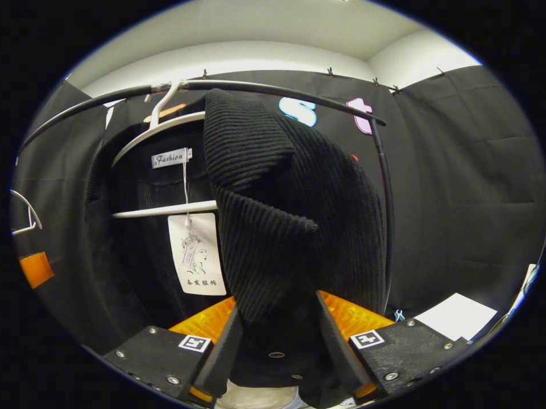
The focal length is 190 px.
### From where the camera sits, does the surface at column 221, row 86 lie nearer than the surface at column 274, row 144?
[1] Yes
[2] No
2

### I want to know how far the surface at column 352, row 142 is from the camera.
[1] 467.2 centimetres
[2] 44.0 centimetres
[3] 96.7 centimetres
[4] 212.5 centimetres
3

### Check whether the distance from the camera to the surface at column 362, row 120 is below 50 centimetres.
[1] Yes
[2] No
2

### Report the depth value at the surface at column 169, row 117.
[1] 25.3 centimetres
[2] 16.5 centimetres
2

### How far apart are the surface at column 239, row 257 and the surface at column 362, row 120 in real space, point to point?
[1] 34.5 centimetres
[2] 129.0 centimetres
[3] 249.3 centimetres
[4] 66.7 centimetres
2

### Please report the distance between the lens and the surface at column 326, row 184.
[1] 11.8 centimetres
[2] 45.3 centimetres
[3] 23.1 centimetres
1

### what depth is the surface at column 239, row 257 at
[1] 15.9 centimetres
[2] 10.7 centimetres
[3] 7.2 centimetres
2

